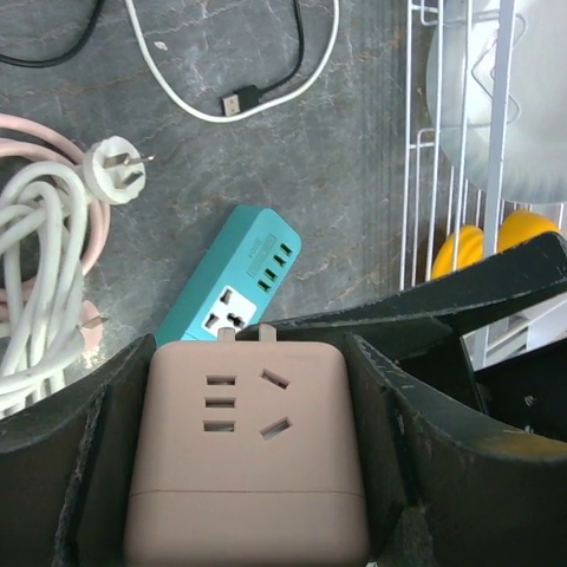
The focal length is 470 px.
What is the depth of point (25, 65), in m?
0.239
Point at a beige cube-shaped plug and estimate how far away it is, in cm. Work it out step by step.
Pixel: (246, 477)
Opposite edges: (138, 446), (356, 446)
Apparent size = 356 − 138 = 218 px
Real size ≈ 5.2 cm
Distance = focal length × real size / apparent size = 470 × 5.2 / 218 = 11.2 cm
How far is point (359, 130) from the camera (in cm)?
39.9
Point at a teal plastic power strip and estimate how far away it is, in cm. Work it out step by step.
Pixel: (233, 284)
Opposite edges: (199, 266), (265, 309)
Apparent size = √((265 − 199)² + (309 − 266)²) = 79 px
Real size ≈ 5.7 cm
Distance = focal length × real size / apparent size = 470 × 5.7 / 79 = 33.9 cm
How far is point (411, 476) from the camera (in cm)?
8.7
